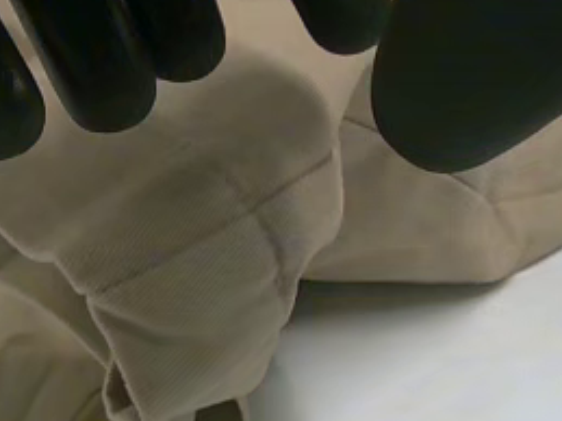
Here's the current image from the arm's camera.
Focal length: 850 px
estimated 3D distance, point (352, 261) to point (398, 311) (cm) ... 2
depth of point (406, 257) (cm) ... 25
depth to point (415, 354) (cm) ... 24
